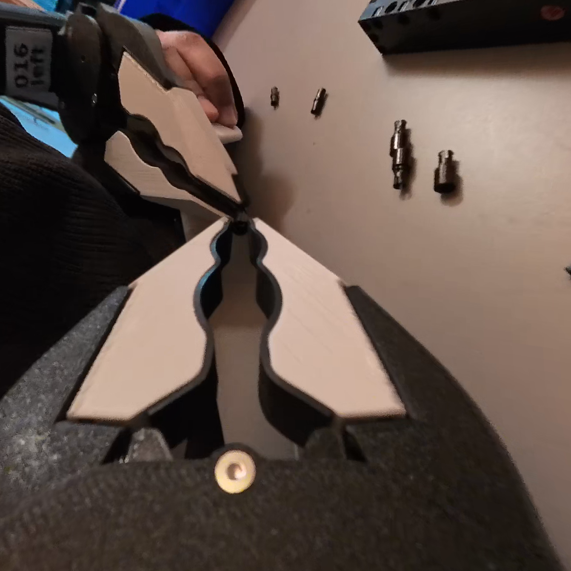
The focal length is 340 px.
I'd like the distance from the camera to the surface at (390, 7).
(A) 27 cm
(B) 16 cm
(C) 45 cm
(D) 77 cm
(B)
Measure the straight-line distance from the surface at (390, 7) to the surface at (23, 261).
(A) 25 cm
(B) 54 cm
(A)
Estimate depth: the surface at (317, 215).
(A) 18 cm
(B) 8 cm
(A)
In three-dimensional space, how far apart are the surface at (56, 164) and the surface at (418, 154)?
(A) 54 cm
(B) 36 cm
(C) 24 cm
(C)
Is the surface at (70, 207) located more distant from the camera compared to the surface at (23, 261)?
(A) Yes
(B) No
(A)
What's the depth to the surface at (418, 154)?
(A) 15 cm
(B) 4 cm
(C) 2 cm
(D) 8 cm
(A)
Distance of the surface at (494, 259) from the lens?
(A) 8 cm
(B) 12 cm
(B)
